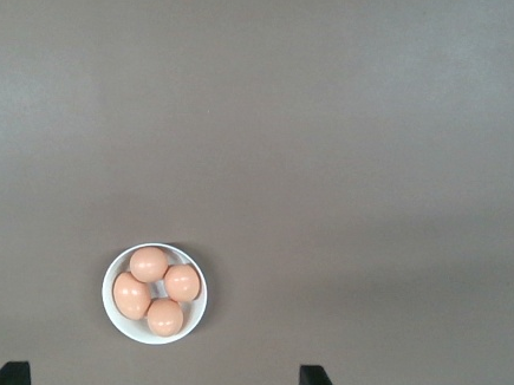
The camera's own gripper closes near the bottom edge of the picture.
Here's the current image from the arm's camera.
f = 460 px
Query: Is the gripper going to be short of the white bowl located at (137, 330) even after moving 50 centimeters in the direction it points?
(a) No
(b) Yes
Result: a
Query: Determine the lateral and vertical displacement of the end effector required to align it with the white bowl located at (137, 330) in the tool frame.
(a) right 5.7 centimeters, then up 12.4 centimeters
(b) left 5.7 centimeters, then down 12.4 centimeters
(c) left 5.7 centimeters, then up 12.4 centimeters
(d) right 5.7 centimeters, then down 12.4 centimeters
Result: b
